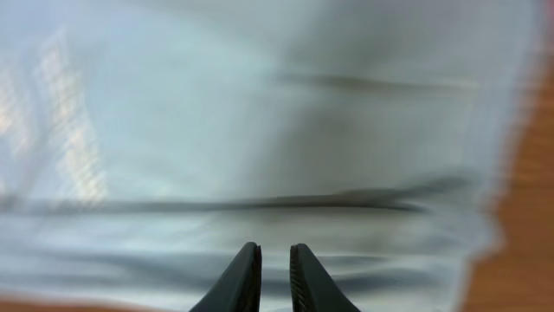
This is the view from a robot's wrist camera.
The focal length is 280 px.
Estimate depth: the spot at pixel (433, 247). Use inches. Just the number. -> 7
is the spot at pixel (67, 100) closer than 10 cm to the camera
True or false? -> false
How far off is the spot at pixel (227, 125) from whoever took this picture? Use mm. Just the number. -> 169
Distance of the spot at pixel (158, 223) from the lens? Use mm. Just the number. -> 206
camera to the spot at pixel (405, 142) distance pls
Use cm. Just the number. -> 16
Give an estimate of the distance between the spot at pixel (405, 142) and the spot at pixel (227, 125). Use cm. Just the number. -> 10
